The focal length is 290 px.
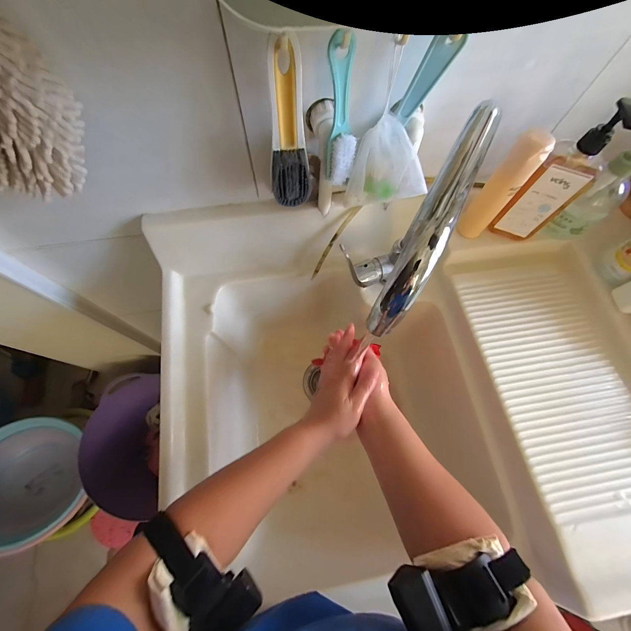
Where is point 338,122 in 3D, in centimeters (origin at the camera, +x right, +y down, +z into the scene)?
(2.5, -21.3, 32.6)

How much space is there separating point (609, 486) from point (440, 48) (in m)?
0.547

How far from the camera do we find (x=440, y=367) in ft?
1.757

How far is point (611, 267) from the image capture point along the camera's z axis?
0.460m

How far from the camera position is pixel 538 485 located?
374 millimetres

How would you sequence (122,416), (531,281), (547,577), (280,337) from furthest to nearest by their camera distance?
(122,416), (280,337), (531,281), (547,577)

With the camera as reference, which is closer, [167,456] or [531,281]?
[167,456]

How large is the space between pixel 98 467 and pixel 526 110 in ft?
4.174

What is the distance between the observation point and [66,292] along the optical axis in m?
0.600

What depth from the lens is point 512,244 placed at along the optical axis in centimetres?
49.8

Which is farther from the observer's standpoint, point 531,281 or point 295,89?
point 531,281

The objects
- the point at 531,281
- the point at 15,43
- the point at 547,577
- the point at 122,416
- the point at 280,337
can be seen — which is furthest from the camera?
the point at 122,416

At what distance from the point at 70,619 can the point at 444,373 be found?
52.5 centimetres

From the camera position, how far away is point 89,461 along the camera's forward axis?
2.818 ft

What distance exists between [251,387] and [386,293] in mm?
586

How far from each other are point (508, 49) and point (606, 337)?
46.0 centimetres

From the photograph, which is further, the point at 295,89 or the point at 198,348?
the point at 198,348

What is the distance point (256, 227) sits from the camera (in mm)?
500

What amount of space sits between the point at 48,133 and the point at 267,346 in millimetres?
506

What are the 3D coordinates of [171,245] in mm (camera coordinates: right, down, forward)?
(-235, -115, 481)

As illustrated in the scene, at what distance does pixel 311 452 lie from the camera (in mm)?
324

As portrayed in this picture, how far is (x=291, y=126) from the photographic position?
328 mm

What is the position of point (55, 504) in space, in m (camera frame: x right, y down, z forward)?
(-0.880, 0.638, 0.995)
